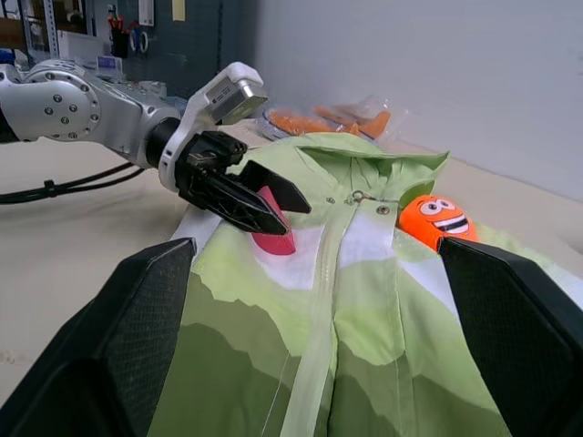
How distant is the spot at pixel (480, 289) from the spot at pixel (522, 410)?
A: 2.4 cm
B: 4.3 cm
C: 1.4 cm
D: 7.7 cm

A

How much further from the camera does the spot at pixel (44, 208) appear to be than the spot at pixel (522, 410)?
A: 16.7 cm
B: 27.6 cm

B

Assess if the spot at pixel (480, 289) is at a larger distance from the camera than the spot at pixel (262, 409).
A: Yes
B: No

B

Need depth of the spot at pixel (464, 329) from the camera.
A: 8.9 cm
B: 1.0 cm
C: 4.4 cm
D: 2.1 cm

A

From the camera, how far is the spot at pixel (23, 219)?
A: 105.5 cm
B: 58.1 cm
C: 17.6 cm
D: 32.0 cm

D

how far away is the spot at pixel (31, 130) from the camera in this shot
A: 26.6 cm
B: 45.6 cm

A

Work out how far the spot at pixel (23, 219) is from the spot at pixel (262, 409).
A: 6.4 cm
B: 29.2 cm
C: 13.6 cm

B

